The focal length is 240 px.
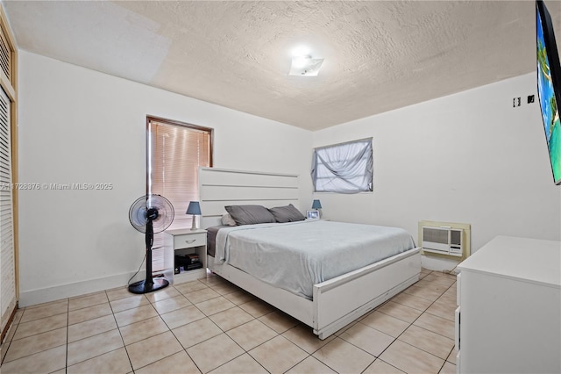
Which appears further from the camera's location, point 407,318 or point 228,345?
point 407,318

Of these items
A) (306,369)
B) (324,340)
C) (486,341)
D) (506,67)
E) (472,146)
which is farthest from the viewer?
(472,146)

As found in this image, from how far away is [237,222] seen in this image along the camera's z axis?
11.5ft

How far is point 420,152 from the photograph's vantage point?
12.2 ft

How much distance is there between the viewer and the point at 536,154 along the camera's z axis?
2.78 m

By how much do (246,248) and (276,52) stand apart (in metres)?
2.03

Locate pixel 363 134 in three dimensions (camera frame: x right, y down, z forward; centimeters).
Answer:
(151, -95, 447)

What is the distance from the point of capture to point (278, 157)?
480cm

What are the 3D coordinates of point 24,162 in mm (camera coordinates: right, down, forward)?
(-2592, -244, 2484)

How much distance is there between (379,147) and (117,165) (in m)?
3.91

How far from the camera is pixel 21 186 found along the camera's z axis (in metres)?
2.46

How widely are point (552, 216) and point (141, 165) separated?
484cm

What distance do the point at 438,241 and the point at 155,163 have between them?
4090 mm

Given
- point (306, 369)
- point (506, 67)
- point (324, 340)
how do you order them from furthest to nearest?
point (506, 67)
point (324, 340)
point (306, 369)

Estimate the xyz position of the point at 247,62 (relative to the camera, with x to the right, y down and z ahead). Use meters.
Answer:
(-0.35, -1.32, 2.61)

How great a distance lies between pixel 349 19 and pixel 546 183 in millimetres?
2819

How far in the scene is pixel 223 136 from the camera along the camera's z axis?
13.1ft

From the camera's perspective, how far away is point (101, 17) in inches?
77.5

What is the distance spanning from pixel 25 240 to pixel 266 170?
10.7ft

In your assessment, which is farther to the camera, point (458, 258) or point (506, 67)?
point (458, 258)

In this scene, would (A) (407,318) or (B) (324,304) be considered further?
(A) (407,318)

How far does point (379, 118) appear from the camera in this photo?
423 centimetres

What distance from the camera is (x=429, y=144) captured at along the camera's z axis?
3.62m
